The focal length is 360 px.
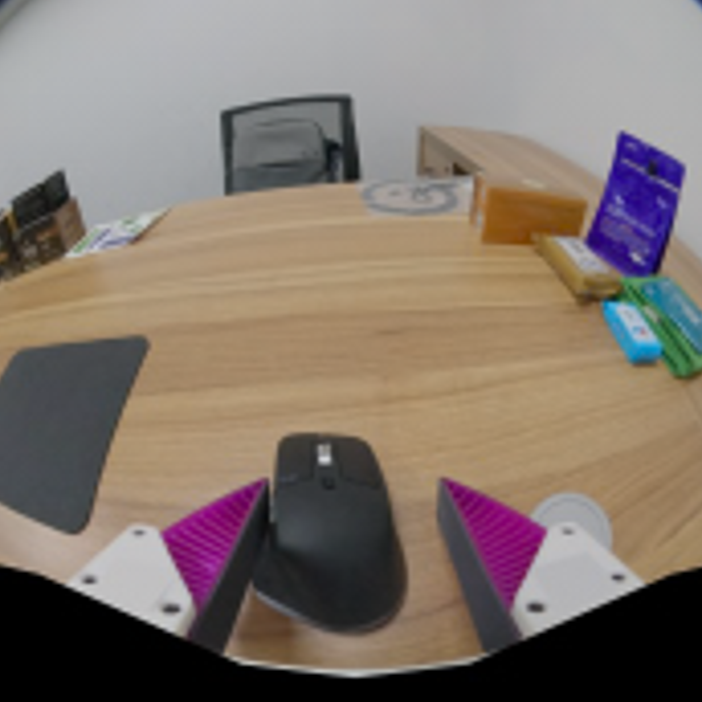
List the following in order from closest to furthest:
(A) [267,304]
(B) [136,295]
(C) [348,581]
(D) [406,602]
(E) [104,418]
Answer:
1. (C) [348,581]
2. (D) [406,602]
3. (E) [104,418]
4. (A) [267,304]
5. (B) [136,295]

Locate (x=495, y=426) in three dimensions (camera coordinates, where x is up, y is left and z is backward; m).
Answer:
(-0.053, -0.101, -0.232)

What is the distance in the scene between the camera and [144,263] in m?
0.433

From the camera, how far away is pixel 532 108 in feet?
3.447

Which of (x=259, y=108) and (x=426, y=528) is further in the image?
(x=259, y=108)

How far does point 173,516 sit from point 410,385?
7.52 inches

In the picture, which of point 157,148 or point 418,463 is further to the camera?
point 157,148

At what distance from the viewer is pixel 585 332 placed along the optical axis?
298 mm

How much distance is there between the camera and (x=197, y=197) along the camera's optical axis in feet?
5.359

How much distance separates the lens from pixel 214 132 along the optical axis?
1.407 meters

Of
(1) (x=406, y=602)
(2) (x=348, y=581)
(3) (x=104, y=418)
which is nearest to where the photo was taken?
(2) (x=348, y=581)

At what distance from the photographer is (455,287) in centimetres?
35.3

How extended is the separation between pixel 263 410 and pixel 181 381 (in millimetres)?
82

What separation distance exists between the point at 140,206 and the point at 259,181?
3.937 feet

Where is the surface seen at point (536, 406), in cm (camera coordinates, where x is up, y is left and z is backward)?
(-4.1, -14.0, -24.1)

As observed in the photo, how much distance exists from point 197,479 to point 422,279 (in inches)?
11.15

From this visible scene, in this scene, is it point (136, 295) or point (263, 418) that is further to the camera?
point (136, 295)

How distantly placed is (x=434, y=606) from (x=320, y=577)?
2.84 inches

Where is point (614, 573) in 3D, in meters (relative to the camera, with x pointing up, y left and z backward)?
(-0.062, -0.073, -0.061)

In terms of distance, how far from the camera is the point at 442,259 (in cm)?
39.3

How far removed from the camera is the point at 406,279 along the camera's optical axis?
36.3cm

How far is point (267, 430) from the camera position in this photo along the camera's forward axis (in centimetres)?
23.8

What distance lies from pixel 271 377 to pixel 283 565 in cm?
16.0
